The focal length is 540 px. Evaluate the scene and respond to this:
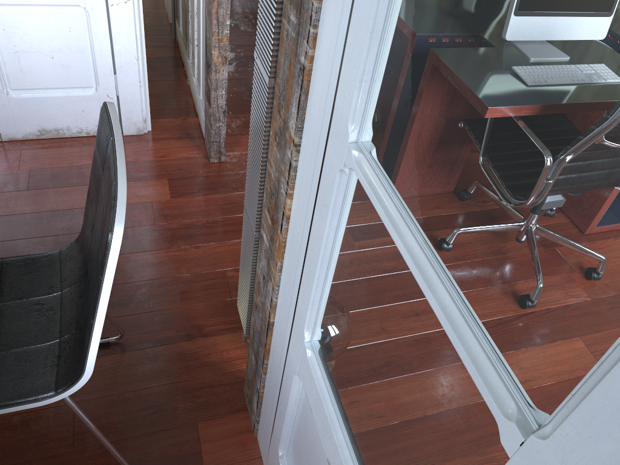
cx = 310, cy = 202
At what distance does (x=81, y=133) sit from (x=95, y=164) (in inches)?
57.8

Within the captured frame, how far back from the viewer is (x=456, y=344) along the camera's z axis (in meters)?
0.50

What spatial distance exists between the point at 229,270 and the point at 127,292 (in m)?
0.37

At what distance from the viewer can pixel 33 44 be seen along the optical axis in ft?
7.23

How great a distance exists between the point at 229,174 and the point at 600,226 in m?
2.21

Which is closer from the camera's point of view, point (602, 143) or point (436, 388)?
point (602, 143)

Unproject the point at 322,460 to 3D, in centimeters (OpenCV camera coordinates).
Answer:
(2, 49, 102)

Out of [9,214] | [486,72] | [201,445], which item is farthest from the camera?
[9,214]

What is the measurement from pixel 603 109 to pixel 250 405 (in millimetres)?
1464

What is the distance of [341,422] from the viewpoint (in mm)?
878

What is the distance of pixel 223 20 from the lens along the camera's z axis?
2079 millimetres

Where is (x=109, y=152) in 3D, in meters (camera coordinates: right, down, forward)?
(-0.40, -0.10, 1.06)

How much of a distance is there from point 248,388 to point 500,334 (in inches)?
49.7

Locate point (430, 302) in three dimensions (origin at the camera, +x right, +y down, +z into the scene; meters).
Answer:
(0.12, 0.10, 0.54)

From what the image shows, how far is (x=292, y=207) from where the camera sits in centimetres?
98

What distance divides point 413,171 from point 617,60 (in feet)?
0.87

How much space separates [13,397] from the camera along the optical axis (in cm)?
110

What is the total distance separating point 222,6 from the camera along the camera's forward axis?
2.04 meters

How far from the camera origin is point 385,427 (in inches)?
27.9

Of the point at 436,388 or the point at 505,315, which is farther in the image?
the point at 436,388

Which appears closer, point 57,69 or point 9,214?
point 9,214

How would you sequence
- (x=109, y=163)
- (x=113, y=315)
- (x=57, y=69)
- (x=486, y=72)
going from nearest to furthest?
(x=486, y=72) → (x=109, y=163) → (x=113, y=315) → (x=57, y=69)

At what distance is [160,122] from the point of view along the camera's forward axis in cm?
272
